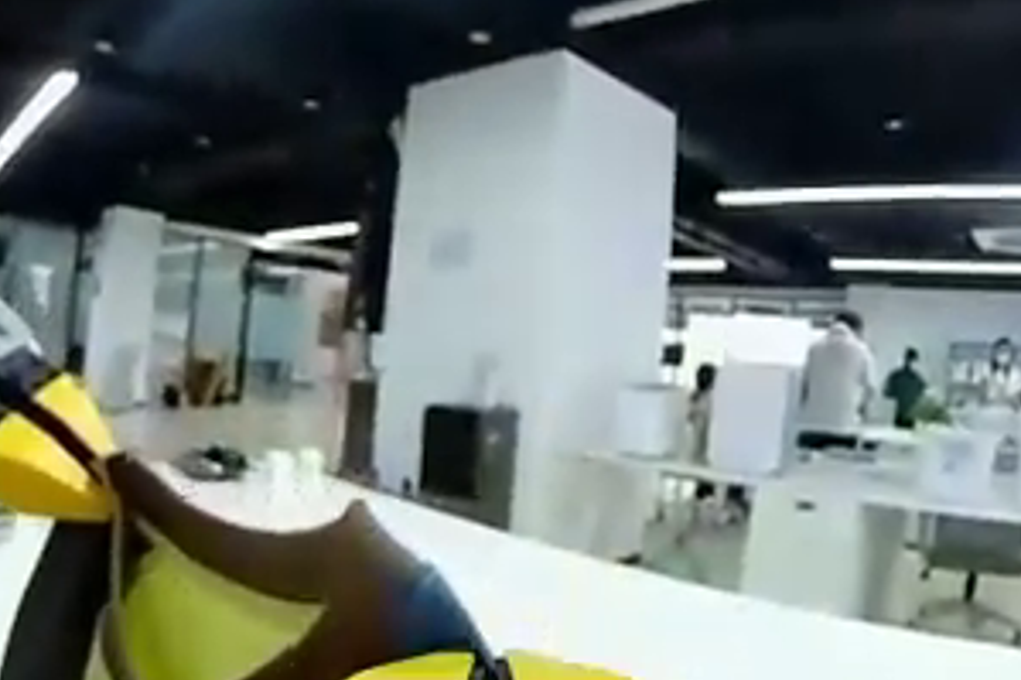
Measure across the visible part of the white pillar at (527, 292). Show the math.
True span: about 138.9 cm
Edge pixels: (392, 276), (663, 309)
Span in the image = sqrt((663 - 392)^2 + (309 - 276)^2) = 273 px
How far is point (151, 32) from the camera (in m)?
3.332
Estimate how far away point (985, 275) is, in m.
5.126
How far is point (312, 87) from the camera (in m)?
3.971
